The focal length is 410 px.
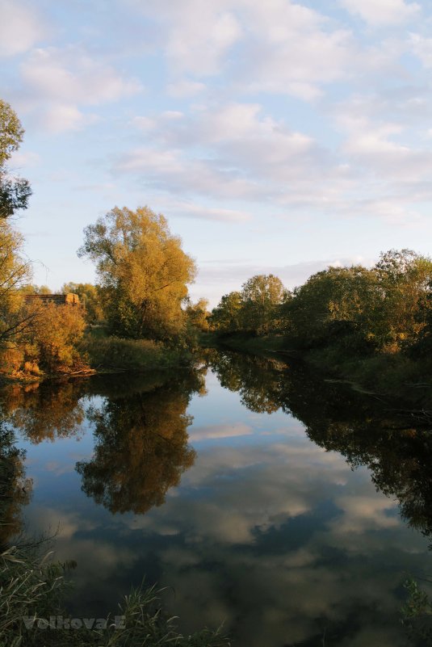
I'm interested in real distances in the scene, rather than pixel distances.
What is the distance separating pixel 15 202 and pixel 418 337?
21.4 m

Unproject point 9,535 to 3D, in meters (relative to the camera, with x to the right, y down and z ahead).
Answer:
(-4.21, 4.31, 8.42)

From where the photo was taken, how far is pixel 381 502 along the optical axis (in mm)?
10789

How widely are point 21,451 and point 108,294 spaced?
29719 mm

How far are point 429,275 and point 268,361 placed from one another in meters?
27.0

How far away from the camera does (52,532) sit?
29.0ft

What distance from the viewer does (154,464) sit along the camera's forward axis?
1326cm

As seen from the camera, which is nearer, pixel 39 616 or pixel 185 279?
pixel 39 616

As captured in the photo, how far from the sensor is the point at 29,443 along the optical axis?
15805mm

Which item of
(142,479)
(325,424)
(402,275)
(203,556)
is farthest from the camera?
(402,275)

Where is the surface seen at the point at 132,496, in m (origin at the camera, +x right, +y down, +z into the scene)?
(-2.19, 4.55, 10.87)

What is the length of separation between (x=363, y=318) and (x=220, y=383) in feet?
42.8

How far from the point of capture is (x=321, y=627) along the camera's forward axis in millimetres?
6094

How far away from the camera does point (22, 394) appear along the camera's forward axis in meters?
24.6

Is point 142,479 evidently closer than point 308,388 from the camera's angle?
Yes

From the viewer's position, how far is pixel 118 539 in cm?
862

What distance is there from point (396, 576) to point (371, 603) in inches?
43.5

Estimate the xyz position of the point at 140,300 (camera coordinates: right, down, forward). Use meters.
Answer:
(-7.37, -2.30, 40.53)

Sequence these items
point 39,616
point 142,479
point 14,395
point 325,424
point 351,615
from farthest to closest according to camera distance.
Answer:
1. point 14,395
2. point 325,424
3. point 142,479
4. point 351,615
5. point 39,616

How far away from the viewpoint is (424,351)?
2075 centimetres

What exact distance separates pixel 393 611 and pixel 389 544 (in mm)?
2338

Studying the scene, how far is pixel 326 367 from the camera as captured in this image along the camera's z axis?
39.4 metres

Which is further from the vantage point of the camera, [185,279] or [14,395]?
[185,279]
